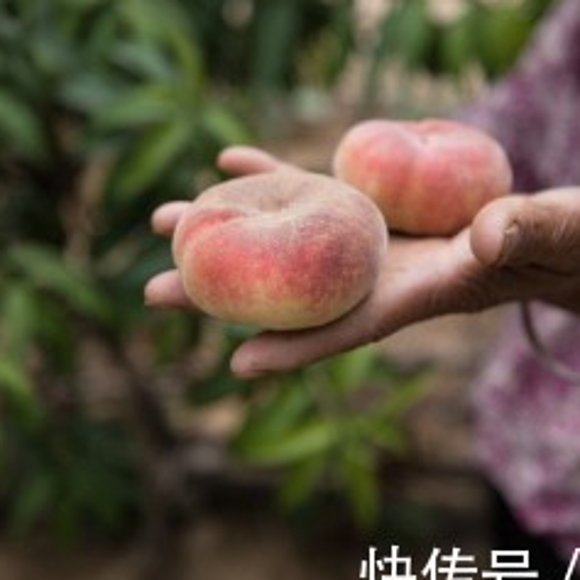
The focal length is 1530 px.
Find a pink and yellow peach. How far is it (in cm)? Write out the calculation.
Position in the image: (280, 250)
Endpoints: (174, 255), (385, 243)
Size in the image = √((385 − 174)² + (255 − 243)²) = 211 px
Real size ≈ 7.6 cm
Depth = focal length × real size / size in the image = 1530 × 7.6 / 211 = 55.1 cm
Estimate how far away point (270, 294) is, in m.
0.545
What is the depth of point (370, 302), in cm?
55.6
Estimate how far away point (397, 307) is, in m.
0.551
